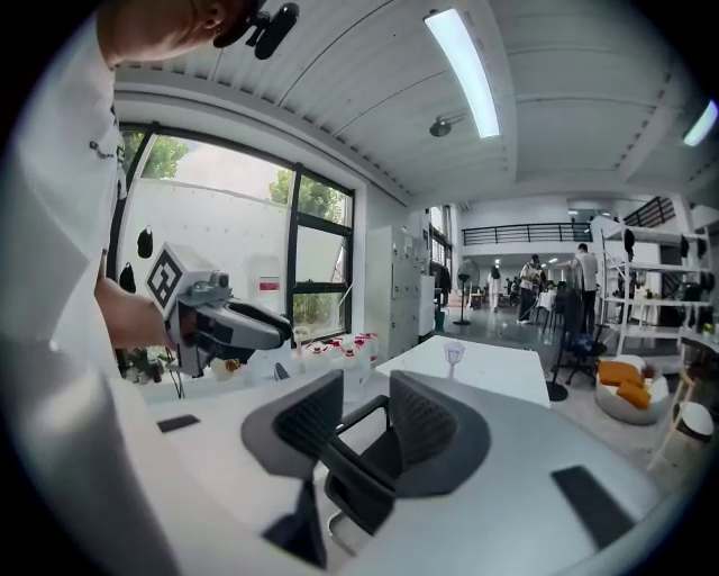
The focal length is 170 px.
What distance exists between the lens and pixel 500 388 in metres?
0.49

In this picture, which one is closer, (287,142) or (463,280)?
(287,142)

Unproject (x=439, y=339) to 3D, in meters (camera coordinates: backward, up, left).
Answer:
(-1.133, -0.385, -0.537)

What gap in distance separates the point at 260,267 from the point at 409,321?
1999mm

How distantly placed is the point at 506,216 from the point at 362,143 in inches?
182.67

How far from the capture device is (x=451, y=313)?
436.8 centimetres

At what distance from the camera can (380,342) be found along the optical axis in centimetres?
211.5

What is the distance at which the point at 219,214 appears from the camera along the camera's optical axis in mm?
1245

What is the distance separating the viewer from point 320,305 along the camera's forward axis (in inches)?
89.07

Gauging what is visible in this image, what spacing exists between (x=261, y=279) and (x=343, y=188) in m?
1.92

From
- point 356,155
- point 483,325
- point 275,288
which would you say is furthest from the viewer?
point 483,325

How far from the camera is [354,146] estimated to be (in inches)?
72.61

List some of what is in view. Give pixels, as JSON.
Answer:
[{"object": "rail", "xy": [361, 478]}]

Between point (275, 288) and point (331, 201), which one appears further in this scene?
point (331, 201)

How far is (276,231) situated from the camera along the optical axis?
1.70 metres

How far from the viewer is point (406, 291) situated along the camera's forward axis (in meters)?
2.25

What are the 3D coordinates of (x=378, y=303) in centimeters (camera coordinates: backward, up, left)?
(-213.8, -22.2, -16.3)

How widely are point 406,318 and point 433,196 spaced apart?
227.5 cm
